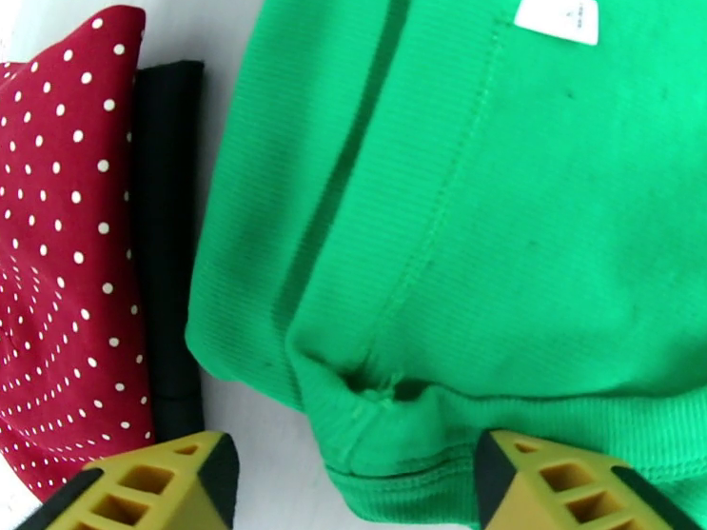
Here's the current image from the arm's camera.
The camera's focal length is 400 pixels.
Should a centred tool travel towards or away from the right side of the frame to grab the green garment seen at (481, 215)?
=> towards
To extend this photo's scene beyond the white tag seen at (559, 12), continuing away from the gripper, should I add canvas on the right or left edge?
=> right
